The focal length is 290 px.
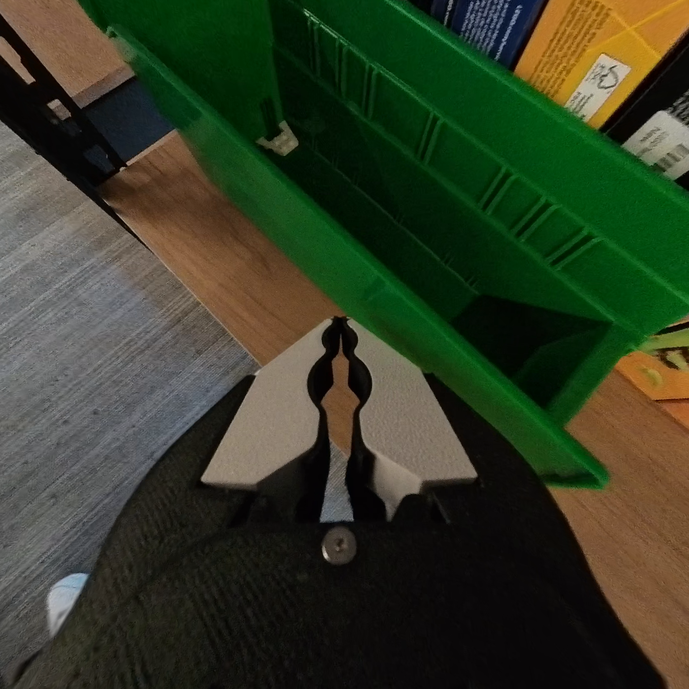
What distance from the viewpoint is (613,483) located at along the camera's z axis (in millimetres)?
170

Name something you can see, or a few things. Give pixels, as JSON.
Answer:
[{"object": "green plastic bin", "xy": [335, 261]}]

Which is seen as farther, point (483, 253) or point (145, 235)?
point (145, 235)

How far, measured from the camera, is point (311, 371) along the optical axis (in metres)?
0.097

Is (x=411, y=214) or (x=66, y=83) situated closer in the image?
(x=411, y=214)

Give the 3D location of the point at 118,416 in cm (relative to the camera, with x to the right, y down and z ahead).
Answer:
(-63.8, 20.3, 81.6)

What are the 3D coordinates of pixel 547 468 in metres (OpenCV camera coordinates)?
(0.075, 0.046, 0.107)

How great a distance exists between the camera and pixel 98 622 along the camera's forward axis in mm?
45

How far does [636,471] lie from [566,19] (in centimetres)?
22.4

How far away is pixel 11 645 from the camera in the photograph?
0.678 metres

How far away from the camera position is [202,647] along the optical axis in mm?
40

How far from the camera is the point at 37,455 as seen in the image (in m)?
0.788

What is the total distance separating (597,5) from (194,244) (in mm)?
225

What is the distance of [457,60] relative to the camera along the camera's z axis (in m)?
0.122

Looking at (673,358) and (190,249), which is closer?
(673,358)

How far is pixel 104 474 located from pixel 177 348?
1.239 ft

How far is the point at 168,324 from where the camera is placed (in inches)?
34.96

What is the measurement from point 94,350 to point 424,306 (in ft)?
3.570
